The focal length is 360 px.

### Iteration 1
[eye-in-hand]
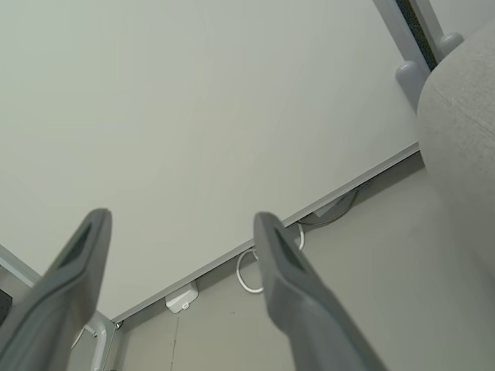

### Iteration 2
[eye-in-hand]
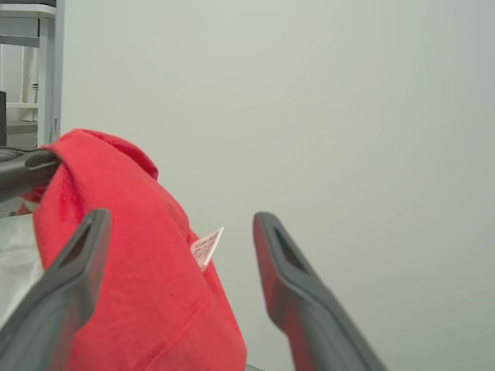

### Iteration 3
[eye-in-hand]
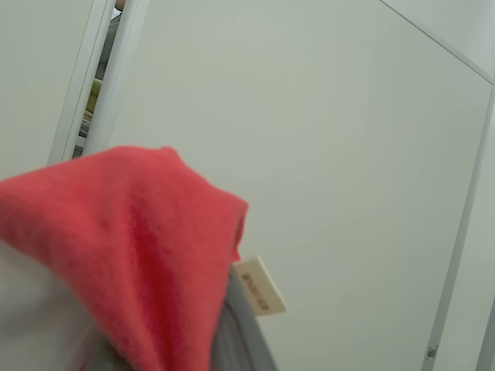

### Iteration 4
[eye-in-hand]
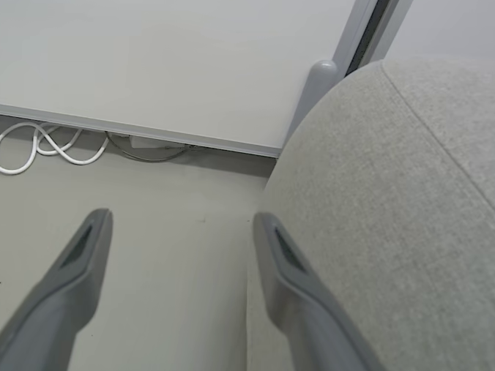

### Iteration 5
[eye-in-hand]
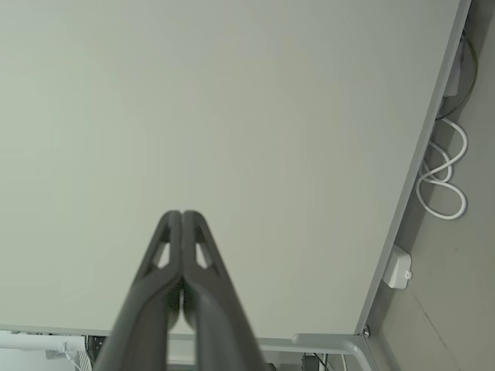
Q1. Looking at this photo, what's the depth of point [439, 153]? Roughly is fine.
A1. 84 cm

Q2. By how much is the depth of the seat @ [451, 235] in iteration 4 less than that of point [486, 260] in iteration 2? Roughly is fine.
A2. 45 cm

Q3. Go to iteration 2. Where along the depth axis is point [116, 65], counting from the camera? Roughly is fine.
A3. 71 cm

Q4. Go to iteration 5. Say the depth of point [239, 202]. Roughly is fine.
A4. 80 cm

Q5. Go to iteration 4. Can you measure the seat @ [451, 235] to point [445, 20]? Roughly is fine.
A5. 50 cm

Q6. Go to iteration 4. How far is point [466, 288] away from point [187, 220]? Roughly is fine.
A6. 47 cm

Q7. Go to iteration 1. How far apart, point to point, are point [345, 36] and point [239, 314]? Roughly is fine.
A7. 61 cm

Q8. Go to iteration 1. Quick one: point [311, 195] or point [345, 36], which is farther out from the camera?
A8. point [311, 195]

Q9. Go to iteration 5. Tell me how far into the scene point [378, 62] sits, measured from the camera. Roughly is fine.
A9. 70 cm

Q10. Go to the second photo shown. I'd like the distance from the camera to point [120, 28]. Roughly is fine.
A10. 69 cm

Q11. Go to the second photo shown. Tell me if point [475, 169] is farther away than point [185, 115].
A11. no

